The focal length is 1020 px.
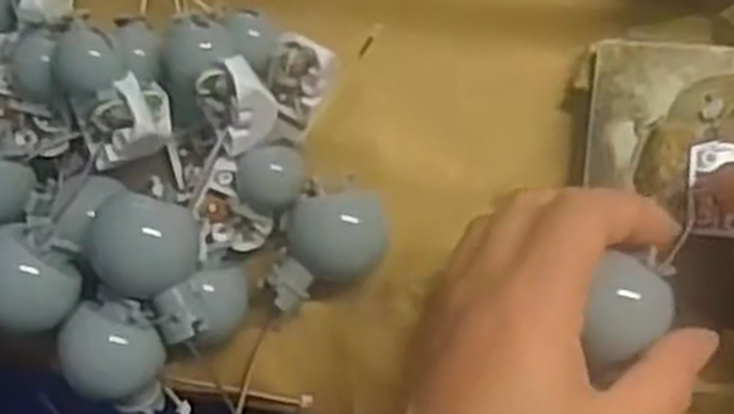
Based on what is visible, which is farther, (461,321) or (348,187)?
(348,187)

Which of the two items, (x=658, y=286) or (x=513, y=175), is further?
(x=513, y=175)

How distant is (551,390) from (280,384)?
0.432ft

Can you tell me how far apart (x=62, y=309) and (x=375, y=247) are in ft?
0.36

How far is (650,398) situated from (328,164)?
149 mm

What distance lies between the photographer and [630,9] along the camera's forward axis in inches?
14.78

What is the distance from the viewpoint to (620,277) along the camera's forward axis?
1.012ft

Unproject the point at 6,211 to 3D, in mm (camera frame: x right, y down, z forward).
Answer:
(-124, 2, 350)

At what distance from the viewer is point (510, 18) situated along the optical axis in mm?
388

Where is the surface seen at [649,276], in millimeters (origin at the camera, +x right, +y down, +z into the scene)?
(84, 21, 308)

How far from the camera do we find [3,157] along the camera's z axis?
0.35 m

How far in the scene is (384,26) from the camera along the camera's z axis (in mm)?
388

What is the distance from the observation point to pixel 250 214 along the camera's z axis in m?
0.37

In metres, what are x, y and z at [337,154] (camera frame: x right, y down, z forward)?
(-0.011, -0.020, 0.382)

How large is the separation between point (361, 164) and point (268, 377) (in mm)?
86

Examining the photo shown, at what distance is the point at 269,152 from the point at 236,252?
42 millimetres

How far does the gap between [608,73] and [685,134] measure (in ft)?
0.11

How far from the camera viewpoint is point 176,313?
1.104 ft

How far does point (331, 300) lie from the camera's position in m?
0.38

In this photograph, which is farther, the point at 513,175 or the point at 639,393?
the point at 513,175

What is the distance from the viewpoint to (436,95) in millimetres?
388
